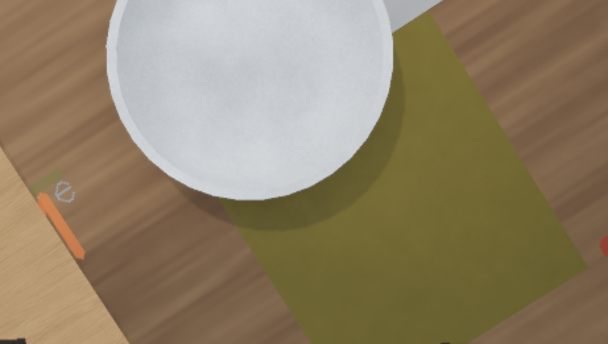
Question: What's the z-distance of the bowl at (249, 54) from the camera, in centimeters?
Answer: 17.5

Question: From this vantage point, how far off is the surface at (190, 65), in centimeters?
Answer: 17.2

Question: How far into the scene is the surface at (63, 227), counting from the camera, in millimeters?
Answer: 166

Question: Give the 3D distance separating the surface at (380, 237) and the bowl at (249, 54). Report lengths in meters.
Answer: 0.075

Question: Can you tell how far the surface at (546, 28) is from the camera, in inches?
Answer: 7.6

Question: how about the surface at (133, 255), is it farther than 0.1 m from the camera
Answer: Yes.

